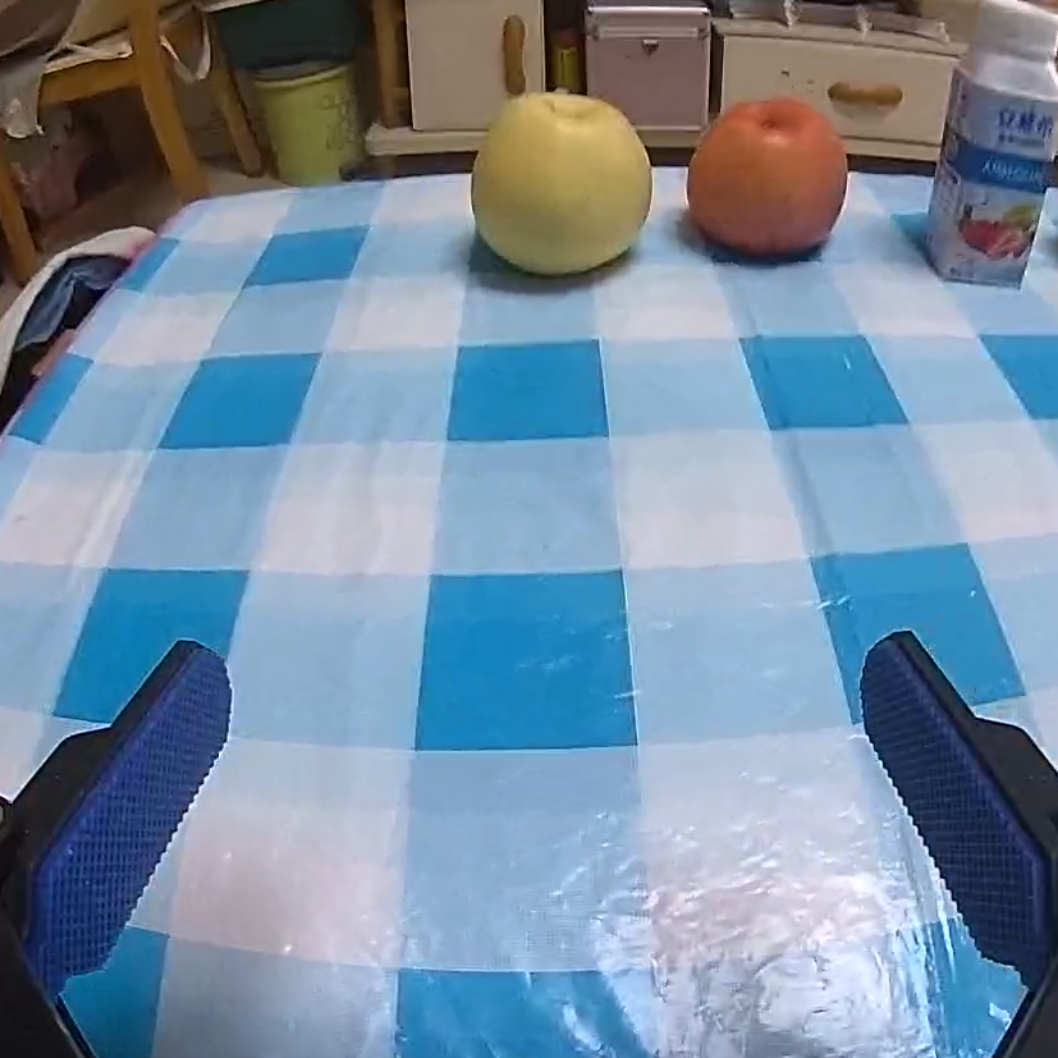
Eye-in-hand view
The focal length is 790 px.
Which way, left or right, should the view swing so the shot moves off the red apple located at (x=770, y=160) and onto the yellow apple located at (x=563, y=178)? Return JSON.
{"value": "left"}

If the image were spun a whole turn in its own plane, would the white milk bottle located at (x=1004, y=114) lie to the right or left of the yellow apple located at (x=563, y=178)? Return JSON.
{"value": "right"}

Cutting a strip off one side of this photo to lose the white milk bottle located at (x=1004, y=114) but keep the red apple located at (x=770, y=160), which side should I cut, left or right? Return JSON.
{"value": "right"}

